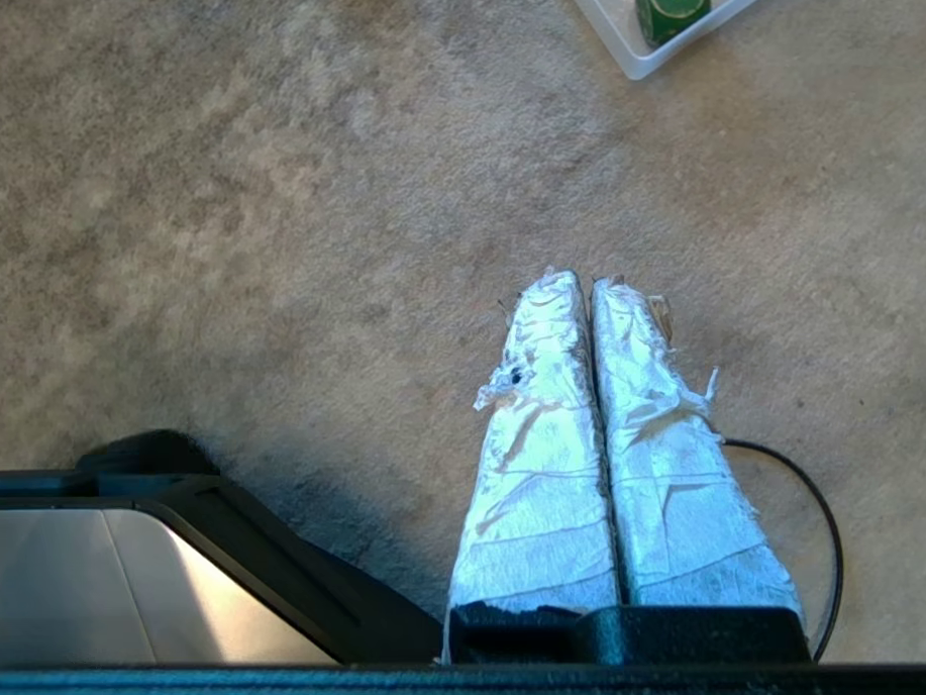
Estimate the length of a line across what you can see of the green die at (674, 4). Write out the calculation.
Physical size ≈ 5.7 cm
Edge pixels: (637, 10), (710, 0)
Apparent size = √((710 − 637)² + (10 − 0)²) = 74 px
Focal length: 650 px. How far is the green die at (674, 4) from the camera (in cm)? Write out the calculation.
Distance = focal length × physical size ÷ apparent size = 650 × 5.7 ÷ 74 = 50.1 cm
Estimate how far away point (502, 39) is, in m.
0.564
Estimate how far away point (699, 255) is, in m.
0.561
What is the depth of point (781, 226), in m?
0.558
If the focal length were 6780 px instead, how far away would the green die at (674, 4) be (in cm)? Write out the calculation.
Distance = focal length × physical size ÷ apparent size = 6780 × 5.7 ÷ 74 = 522.2 cm
